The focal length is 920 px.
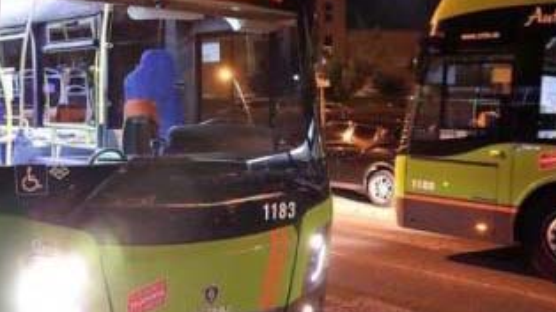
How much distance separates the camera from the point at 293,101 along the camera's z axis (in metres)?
6.18

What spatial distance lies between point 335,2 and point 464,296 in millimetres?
68293

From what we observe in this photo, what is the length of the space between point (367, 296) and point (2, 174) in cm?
481

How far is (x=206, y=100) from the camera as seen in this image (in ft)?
19.7

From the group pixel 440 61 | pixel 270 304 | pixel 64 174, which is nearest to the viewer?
pixel 64 174

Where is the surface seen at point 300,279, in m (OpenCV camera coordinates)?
(0.14, 0.77, 5.79)

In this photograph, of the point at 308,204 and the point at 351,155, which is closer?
the point at 308,204

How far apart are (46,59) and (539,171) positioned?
18.0 ft

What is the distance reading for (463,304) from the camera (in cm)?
859

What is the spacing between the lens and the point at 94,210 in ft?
15.5

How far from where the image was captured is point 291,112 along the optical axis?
615cm

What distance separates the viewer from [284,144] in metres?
5.97

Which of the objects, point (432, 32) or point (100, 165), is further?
point (432, 32)

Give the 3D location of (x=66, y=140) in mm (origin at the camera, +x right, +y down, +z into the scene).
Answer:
(-1513, -107, 6488)

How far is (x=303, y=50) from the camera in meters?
6.23

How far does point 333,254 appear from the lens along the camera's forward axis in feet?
35.9

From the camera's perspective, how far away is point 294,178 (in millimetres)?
5761

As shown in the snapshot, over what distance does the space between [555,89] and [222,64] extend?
4835 mm

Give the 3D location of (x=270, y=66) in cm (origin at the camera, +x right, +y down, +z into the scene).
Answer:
(-6, -61, 625)

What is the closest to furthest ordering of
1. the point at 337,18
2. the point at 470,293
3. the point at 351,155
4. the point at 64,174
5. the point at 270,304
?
1. the point at 64,174
2. the point at 270,304
3. the point at 470,293
4. the point at 351,155
5. the point at 337,18

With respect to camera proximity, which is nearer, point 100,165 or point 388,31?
point 100,165

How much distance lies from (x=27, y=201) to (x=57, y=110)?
86.8 inches

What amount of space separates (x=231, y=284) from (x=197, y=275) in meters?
0.28
